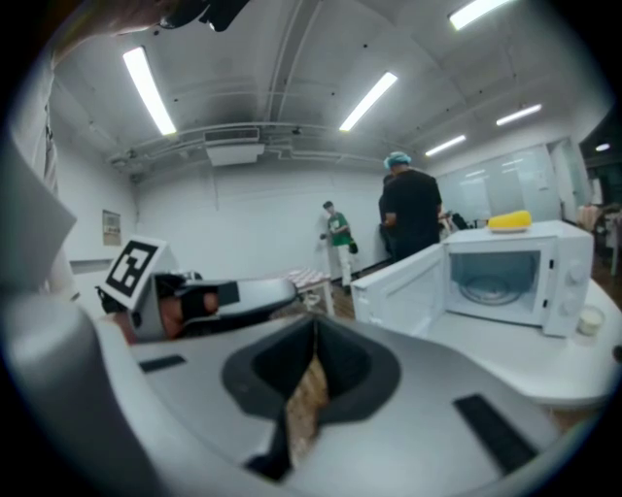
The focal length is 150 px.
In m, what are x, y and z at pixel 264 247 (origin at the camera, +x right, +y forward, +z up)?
(-0.987, 2.835, -0.057)

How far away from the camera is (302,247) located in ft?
10.216

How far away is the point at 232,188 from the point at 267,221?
3.256 feet

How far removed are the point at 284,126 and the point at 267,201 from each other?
5.260 feet

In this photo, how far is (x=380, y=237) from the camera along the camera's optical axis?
12.879 feet

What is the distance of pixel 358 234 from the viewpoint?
3651mm

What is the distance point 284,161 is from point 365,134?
1888mm

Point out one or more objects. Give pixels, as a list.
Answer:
- microwave (555, 281)
- notice (110, 229)

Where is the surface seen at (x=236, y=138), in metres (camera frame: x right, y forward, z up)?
(-1.250, 1.893, 1.710)

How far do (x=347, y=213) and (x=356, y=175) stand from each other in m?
1.182

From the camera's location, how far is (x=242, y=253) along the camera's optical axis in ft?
8.778

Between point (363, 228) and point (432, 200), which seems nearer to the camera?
point (432, 200)

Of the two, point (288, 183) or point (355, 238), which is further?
point (355, 238)

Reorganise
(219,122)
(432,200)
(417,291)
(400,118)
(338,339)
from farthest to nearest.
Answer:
(400,118) → (219,122) → (432,200) → (417,291) → (338,339)

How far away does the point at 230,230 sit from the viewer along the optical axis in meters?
2.606

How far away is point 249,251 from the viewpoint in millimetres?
2724

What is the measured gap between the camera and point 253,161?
8.573 feet

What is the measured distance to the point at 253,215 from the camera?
2765 mm
